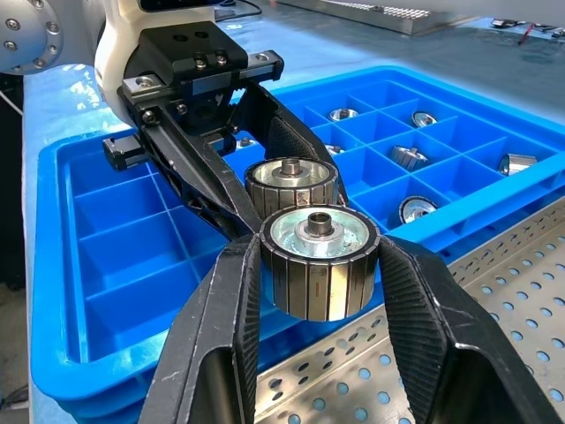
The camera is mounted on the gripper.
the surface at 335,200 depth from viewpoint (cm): 12.8
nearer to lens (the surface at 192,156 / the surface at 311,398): surface at 192,156
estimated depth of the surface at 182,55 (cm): 13.5
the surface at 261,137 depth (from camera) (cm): 17.7
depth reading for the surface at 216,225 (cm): 13.4
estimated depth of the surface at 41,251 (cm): 18.0
